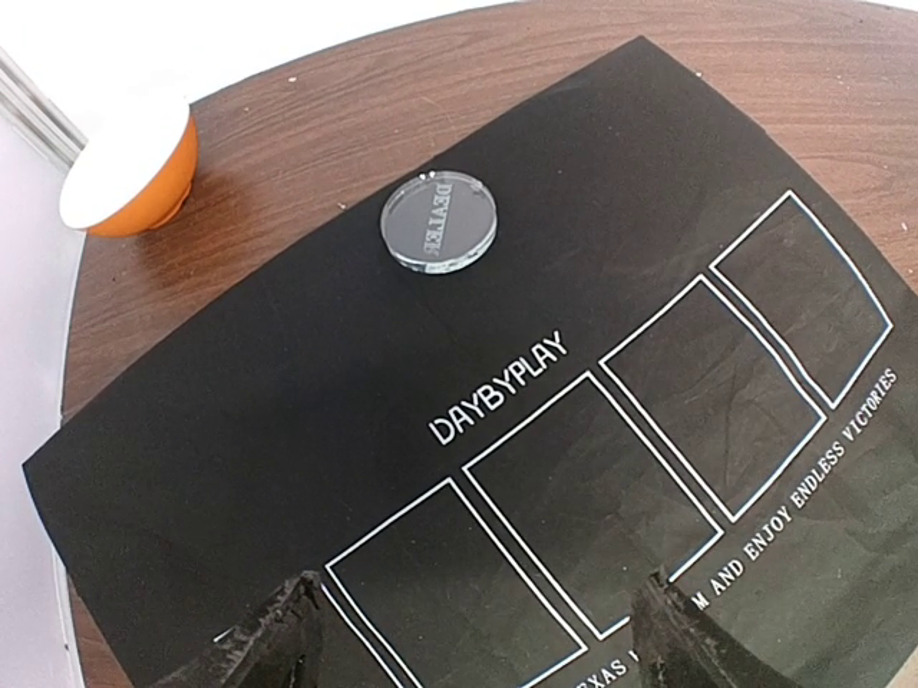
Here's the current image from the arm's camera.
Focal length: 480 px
If the robot's other arm moved the grey disc into line with this gripper, toward which side of the image would it move it? Answer: Right
The grey disc doesn't move. Which way, right or left, does the orange bowl at (129, 179) need to travel in the image to reach it? Answer: Right
Will moving the gripper forward by 10 centimetres undershoot the orange bowl at (129, 179) at the fingertips? True or false? Answer: True
